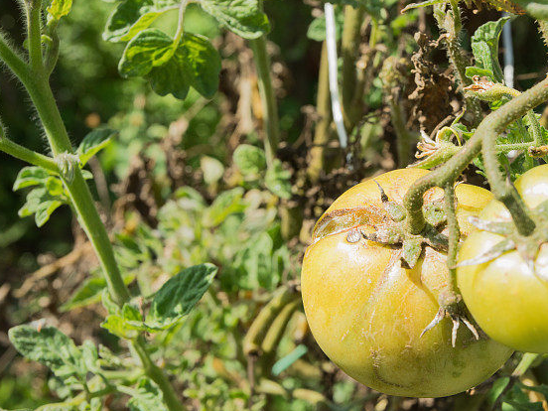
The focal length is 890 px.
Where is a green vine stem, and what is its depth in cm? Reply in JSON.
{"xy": [475, 146], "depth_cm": 28.9}
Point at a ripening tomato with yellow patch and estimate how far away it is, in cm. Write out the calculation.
Pixel: (391, 294)
Edges: (353, 187), (429, 395)
Span in pixels = √((429 − 353)² + (395 − 187)²) = 221 px
Physical span ≈ 8.3 cm
Distance from the camera = focal length × physical span / span in pixels = 890 × 8.3 / 221 = 33.4 cm
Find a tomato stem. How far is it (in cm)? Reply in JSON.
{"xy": [77, 182], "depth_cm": 39.9}
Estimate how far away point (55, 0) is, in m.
0.374
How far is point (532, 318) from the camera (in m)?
0.278
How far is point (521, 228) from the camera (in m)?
0.280
